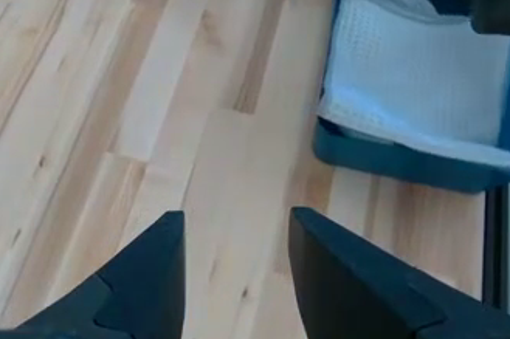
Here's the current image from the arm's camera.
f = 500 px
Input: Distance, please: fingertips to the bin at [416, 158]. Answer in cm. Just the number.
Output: 38.0
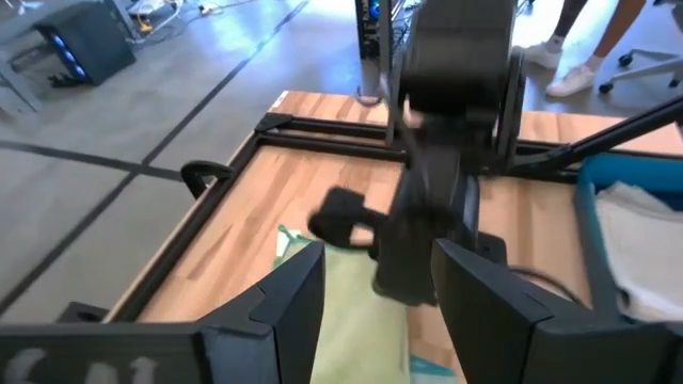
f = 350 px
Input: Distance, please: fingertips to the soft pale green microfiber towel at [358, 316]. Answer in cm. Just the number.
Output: 34.8
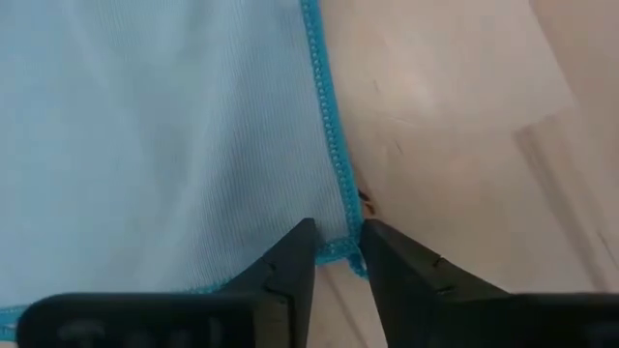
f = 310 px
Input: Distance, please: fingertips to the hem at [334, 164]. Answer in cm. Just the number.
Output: 2.4
